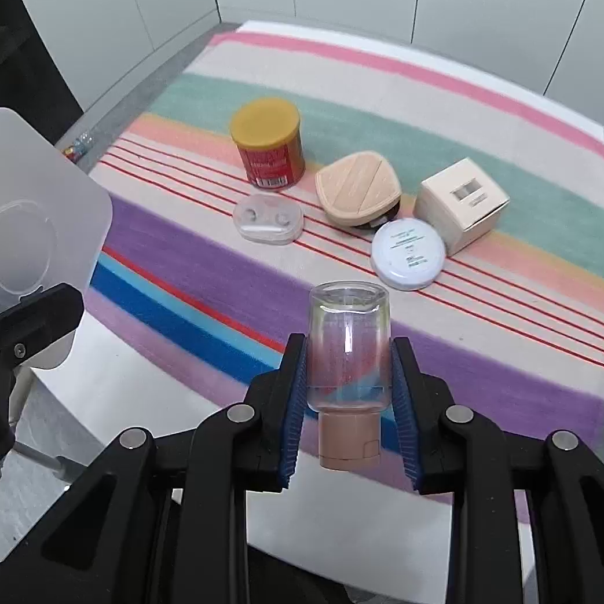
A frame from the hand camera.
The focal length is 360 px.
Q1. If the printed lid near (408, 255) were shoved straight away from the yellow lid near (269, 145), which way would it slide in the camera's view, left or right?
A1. right

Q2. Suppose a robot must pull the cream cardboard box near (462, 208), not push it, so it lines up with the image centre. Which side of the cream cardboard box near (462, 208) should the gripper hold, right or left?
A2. left

